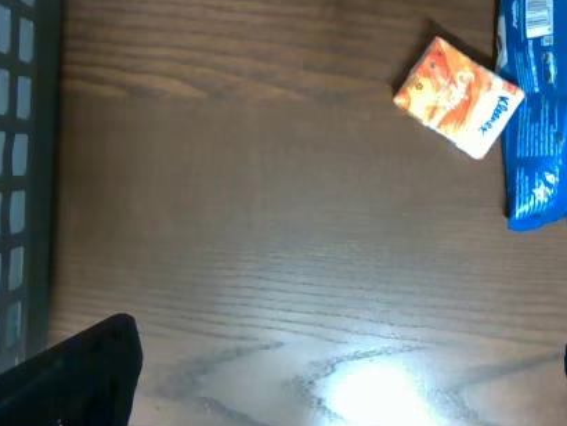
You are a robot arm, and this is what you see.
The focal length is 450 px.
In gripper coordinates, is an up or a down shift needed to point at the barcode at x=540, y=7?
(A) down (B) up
(B) up
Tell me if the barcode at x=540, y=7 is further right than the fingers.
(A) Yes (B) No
(A) Yes
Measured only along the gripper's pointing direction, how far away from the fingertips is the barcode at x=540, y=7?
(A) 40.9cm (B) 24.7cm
(B) 24.7cm
